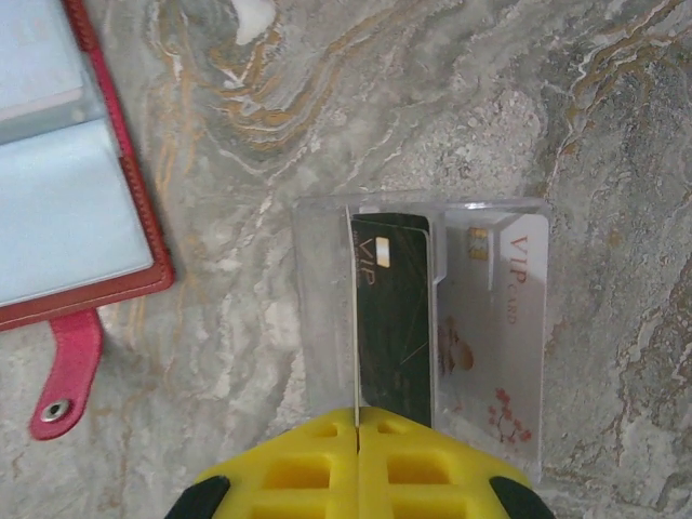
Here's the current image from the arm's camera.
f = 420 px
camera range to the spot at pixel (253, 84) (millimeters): 175
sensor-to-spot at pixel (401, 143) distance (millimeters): 184
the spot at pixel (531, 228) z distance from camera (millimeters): 132
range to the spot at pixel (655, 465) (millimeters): 225
